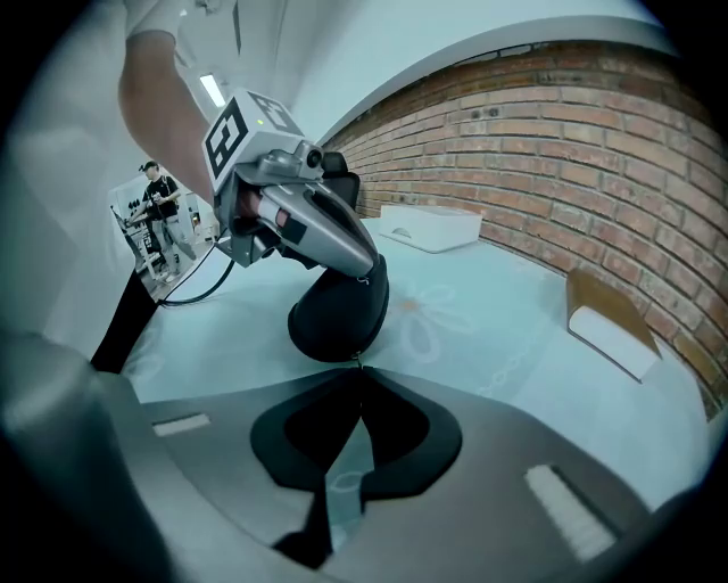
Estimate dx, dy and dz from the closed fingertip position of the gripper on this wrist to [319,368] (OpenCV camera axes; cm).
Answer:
(-3.2, 1.5, 2.7)

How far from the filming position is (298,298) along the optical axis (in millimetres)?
217

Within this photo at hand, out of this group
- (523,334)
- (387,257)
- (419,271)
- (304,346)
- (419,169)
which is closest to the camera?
(304,346)

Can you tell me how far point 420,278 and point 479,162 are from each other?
1.748ft

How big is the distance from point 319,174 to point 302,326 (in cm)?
14.8

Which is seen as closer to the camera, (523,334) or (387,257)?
(523,334)

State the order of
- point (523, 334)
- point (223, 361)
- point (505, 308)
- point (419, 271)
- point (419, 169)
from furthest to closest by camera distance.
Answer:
point (419, 169) > point (419, 271) > point (505, 308) > point (523, 334) > point (223, 361)

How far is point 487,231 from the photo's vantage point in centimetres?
50.1

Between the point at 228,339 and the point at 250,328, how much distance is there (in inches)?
1.09

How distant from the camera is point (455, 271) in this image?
290mm

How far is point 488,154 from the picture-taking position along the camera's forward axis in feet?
1.32

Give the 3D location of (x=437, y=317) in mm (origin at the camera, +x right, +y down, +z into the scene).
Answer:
(82, 35, 187)

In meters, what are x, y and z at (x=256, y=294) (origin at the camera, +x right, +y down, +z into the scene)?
(-0.156, 0.010, 0.222)

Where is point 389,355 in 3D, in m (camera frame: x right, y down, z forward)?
(0.021, 0.060, 0.144)

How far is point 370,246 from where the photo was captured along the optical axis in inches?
5.63

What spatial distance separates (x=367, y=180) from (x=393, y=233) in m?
0.85

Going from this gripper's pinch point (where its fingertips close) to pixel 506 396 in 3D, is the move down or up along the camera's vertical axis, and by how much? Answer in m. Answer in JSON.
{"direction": "down", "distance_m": 0.034}

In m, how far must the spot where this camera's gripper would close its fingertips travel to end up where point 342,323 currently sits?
0.03

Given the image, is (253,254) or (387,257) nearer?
(253,254)

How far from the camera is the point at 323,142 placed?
4.992 feet

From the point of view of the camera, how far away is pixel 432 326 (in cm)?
17.5

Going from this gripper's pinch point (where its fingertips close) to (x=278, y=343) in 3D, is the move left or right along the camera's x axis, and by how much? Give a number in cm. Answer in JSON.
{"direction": "left", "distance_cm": 7.8}

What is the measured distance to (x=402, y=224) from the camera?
15.87 inches

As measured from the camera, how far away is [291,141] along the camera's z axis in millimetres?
118

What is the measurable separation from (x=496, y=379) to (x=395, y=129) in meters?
1.09

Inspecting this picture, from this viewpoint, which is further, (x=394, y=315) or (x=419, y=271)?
(x=419, y=271)
